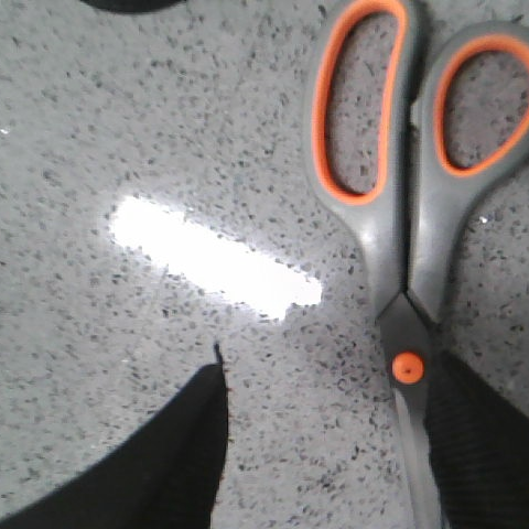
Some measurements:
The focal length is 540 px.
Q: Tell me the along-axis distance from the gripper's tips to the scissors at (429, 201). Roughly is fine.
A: 0.07 m
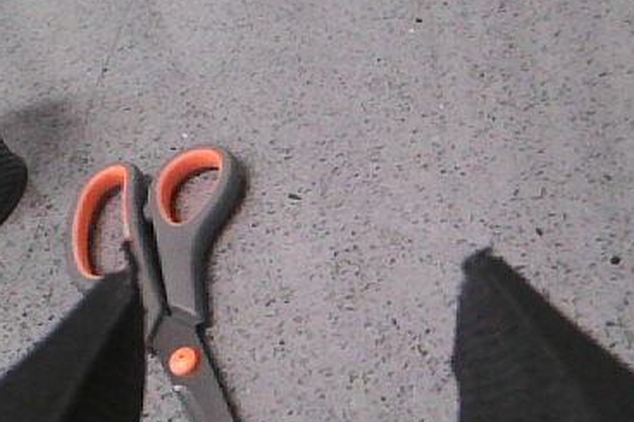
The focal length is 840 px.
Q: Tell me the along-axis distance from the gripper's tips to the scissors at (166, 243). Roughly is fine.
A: 0.19 m
